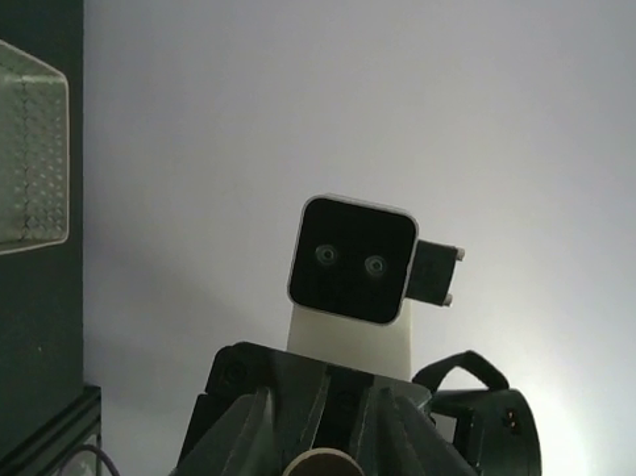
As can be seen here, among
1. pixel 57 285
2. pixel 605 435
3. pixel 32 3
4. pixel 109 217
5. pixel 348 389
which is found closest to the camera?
pixel 348 389

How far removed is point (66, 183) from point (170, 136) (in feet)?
0.737

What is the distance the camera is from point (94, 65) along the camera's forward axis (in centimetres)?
72.6

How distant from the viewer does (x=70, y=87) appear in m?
0.642

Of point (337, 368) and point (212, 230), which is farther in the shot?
point (212, 230)

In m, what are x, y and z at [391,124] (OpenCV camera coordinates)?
(0.107, -0.164, 0.747)

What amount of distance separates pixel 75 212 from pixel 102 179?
0.079 m

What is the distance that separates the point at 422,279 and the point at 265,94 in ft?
1.996

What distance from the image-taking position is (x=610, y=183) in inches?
29.90

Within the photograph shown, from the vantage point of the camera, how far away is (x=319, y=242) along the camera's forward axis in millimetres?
186

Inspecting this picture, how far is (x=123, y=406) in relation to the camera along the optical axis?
29.89 inches

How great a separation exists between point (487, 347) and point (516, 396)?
547mm

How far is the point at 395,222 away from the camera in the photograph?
18.2 cm

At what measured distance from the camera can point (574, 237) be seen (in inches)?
30.10

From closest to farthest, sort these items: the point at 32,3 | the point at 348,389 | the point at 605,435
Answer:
the point at 348,389 < the point at 32,3 < the point at 605,435

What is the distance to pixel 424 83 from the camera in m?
0.744

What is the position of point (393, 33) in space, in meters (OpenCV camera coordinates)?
(0.108, -0.293, 0.739)

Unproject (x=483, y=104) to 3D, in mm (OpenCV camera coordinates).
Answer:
(241, -194, 748)

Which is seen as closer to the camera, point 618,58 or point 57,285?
point 57,285

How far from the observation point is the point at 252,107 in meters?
0.740

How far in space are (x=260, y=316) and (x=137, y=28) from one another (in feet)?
1.461

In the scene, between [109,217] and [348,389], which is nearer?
[348,389]

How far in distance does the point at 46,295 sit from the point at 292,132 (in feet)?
1.258
